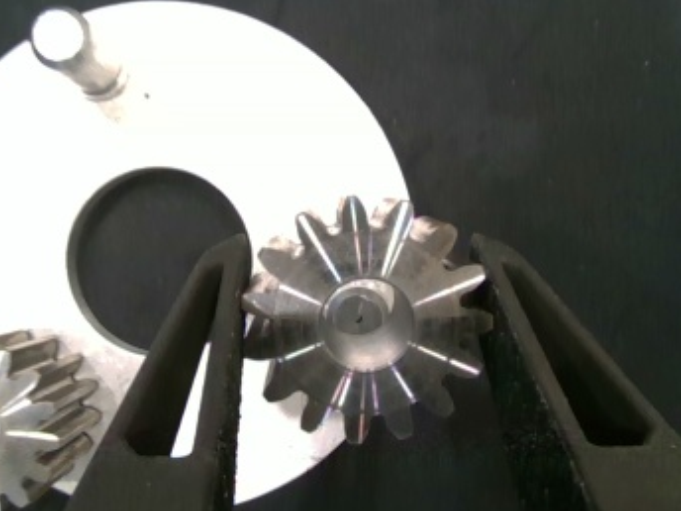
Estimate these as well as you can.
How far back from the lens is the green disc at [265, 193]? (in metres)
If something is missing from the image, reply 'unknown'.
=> unknown
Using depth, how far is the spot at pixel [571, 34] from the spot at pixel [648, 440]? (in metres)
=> 0.132 m.
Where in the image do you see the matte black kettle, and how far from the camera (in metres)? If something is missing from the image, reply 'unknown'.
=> unknown
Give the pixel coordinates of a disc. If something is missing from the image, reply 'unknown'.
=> [0, 206]
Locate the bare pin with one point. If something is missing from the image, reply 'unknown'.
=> [58, 32]
